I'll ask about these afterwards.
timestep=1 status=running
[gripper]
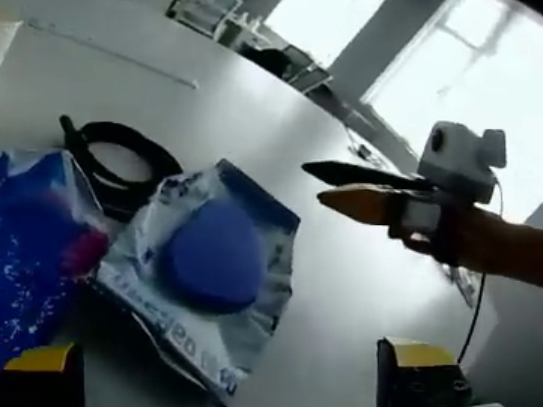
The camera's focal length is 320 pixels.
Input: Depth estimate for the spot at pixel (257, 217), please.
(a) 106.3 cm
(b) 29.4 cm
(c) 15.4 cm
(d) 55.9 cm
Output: b
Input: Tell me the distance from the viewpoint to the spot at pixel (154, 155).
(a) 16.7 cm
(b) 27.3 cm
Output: b
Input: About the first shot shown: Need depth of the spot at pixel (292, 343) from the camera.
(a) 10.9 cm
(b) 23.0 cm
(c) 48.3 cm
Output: b
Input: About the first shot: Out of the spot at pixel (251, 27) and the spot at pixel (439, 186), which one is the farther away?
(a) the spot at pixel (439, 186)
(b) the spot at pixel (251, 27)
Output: b
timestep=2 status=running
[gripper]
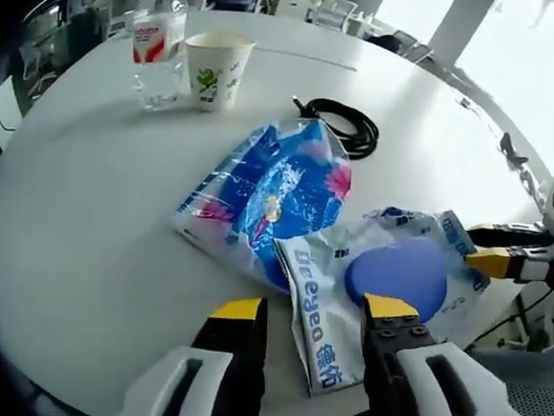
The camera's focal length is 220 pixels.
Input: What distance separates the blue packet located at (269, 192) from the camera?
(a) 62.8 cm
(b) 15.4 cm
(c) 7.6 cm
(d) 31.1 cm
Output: b
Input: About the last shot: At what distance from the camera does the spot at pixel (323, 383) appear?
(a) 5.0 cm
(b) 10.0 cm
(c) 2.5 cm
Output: b
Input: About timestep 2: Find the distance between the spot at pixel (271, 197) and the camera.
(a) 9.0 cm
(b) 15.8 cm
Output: b
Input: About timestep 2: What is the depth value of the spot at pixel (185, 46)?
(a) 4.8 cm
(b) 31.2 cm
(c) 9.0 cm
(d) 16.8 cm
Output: d
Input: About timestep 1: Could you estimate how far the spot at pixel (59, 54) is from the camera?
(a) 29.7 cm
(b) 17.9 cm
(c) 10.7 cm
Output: a
